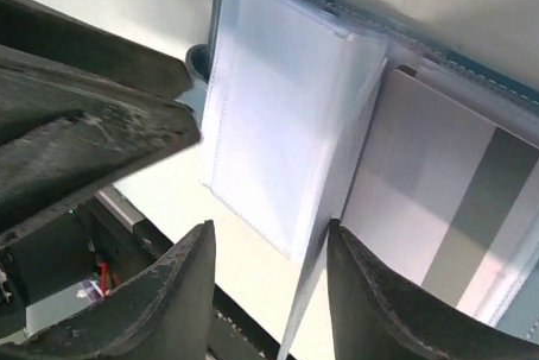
1. Sweeping your eyes across this photo in one direction, from which side, right or left, should you start so that the wallet at (366, 132) is seen before the striped card at (454, 180)?
[A] left
[B] right
[A]
2. Is the striped card at (454, 180) in the direction the gripper goes when it moves right in the camera image?
[A] yes
[B] no
[A]
3. Once the photo is flipped left to right, which side of the frame holds the wallet at (366, 132), left or right?
[A] left
[B] right
[A]
